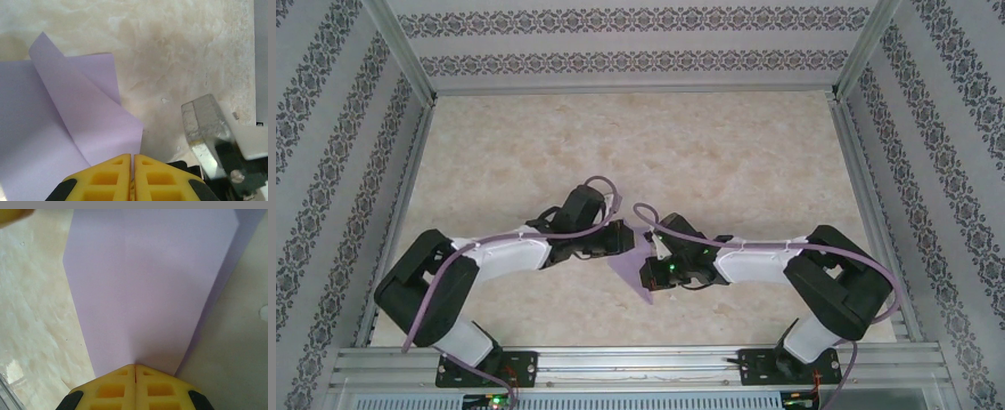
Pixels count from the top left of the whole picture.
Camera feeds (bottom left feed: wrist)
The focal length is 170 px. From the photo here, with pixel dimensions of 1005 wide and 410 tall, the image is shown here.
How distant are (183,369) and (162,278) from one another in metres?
0.045

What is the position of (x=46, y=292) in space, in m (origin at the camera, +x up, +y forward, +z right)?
(0.015, 0.133, -0.071)

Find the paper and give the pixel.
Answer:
(146,293)

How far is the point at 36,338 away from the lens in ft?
0.497

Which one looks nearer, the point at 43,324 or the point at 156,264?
the point at 156,264

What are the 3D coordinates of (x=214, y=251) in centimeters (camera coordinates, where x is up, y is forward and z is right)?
(2.4, 6.4, 3.2)

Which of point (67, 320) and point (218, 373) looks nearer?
point (218, 373)

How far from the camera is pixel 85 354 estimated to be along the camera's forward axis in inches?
4.61

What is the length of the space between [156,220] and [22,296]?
14.5cm

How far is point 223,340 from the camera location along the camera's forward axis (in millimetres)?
69

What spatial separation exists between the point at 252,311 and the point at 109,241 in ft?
0.246

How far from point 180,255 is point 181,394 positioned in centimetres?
5.6

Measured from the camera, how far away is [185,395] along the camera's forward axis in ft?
0.200

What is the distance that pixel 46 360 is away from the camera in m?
0.147

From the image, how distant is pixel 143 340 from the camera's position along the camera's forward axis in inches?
3.44

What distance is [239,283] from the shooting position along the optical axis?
6.3cm

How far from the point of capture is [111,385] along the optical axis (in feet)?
0.232
